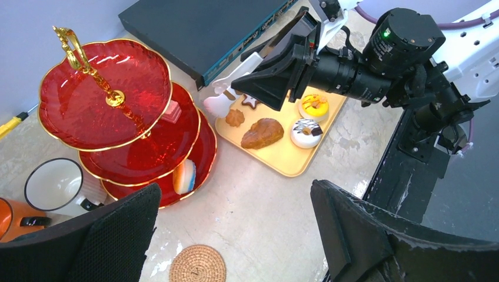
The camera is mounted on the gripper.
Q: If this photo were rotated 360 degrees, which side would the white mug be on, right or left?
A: left
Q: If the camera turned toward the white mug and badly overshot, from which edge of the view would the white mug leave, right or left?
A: right
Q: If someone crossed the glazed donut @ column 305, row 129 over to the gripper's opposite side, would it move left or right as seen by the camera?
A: left
